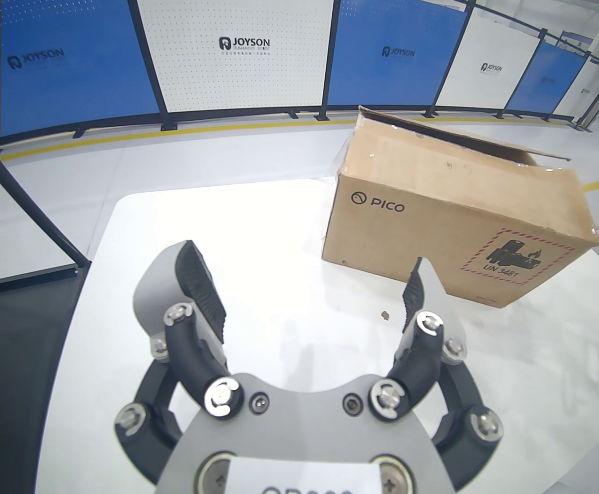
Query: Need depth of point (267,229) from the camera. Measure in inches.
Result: About 16 inches
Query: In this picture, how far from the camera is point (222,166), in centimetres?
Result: About 165 centimetres
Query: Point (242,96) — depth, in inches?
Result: About 79 inches
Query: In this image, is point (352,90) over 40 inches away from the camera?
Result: Yes
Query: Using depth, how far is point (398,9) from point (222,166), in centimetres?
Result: About 211 centimetres
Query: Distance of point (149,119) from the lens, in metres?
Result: About 1.89 metres
